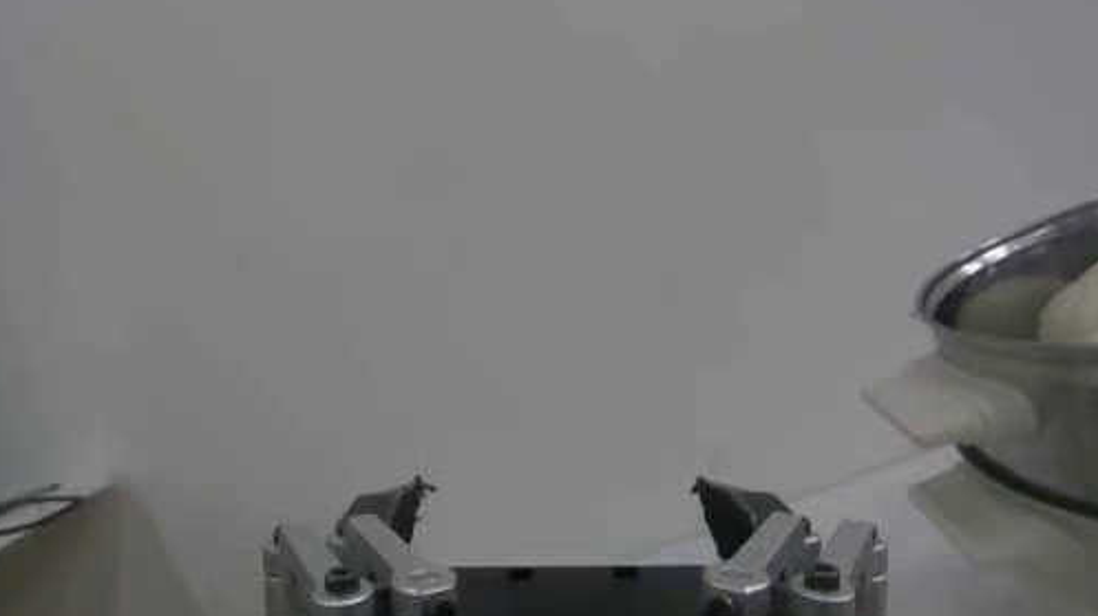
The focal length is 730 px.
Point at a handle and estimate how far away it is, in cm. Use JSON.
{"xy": [948, 407], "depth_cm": 32.4}
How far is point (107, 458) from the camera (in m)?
0.72
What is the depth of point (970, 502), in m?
0.36
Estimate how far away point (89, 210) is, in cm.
66.7
